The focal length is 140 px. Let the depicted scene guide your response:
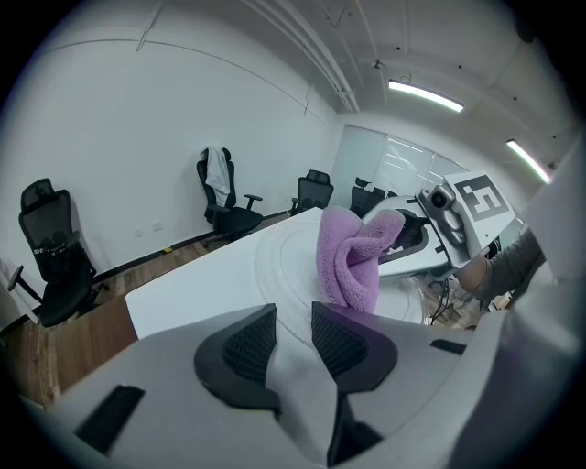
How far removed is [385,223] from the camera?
0.337 feet

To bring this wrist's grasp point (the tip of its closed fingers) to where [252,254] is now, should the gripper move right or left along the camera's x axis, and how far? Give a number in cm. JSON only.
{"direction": "left", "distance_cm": 6.0}

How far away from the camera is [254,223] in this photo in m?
1.48

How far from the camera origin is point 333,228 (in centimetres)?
10.7

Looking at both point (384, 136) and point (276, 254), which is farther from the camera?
point (384, 136)

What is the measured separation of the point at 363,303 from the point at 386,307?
98 millimetres

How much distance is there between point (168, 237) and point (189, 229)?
270mm

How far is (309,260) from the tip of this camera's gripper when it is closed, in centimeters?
8.1

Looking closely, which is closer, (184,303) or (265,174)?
(184,303)

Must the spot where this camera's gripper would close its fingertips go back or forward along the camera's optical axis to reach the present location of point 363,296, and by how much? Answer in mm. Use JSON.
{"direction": "back", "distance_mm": 22}

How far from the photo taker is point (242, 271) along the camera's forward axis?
0.15 meters

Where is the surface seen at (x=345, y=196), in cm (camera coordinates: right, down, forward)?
(134.8, -102.1, 328.3)

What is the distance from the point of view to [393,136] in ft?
7.35

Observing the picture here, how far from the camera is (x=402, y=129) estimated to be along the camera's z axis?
2.07 meters

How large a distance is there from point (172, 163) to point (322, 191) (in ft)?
5.91

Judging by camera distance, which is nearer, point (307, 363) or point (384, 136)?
point (307, 363)

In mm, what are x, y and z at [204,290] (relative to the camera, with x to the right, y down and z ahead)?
(-86, 53, 118)

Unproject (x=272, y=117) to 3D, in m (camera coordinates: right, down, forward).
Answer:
(-0.275, -1.664, 1.567)

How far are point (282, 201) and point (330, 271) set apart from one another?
8.508 feet

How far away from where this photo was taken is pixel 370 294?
0.09 m

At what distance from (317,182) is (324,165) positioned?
1.67 m

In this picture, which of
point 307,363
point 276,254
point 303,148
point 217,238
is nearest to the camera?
point 307,363

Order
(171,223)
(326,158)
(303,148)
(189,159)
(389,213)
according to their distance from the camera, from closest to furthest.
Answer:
1. (389,213)
2. (189,159)
3. (171,223)
4. (303,148)
5. (326,158)

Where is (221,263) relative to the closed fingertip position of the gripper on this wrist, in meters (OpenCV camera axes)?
(-0.092, -0.022, 0.042)

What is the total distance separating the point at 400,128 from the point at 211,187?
3777mm

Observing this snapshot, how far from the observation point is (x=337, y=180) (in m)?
3.30

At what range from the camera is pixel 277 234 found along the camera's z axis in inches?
8.81
